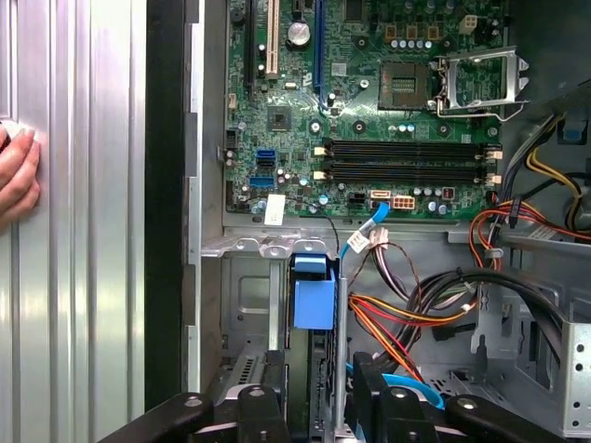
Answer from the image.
Please report the distance between the lens and pixel 577,95. Measure in inches. Leave out the unit.
10.3
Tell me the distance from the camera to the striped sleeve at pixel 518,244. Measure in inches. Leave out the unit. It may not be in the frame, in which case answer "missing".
missing
From where this photo was taken, how far away is the motherboard at pixel 370,110 (inches)? Leave out the unit. It may not be in the frame, in which case answer "missing".
12.9
How far away does pixel 459,280 sit from the point where this was shot (inches)? Leave out the unit.
11.6
